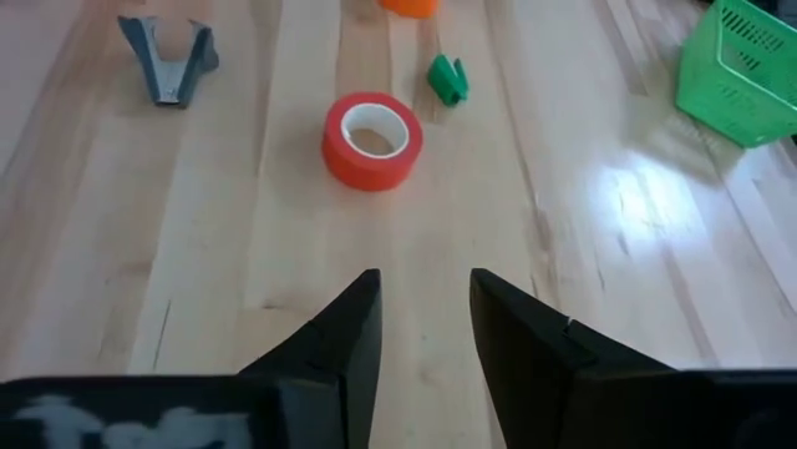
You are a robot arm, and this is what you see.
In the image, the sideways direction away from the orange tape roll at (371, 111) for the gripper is right.
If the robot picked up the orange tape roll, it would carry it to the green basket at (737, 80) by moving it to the right in the frame.
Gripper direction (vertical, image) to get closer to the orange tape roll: up.
